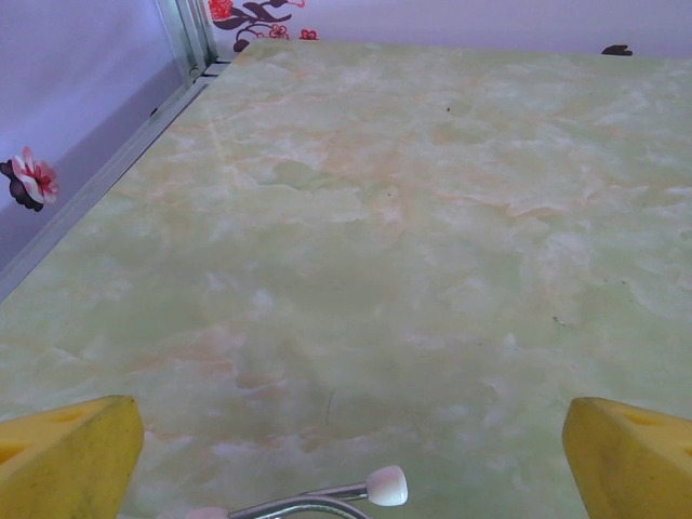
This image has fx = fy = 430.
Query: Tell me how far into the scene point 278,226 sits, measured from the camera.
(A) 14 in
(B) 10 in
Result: B
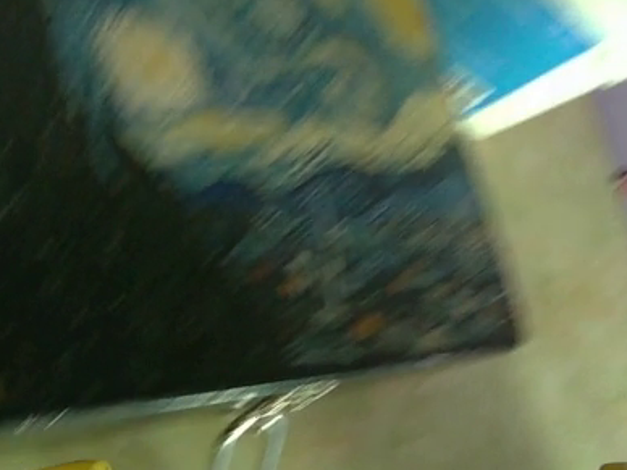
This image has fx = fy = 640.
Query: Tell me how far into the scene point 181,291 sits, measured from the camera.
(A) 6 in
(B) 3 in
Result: A
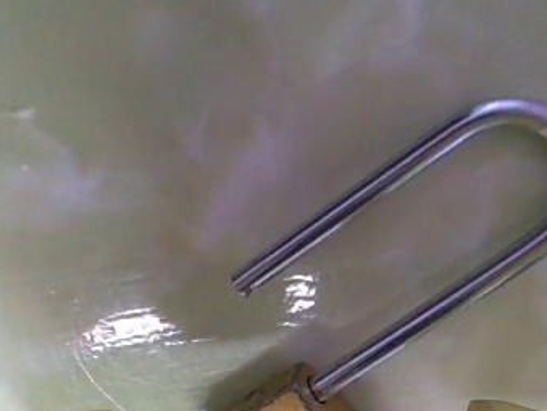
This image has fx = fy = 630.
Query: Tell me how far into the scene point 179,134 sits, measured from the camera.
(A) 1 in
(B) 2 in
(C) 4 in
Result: C
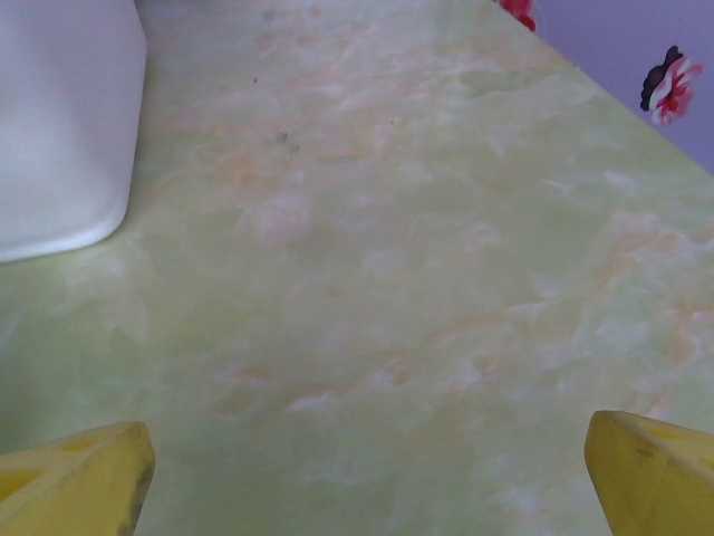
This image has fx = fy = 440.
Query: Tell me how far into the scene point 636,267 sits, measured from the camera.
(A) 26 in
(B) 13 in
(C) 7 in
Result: C
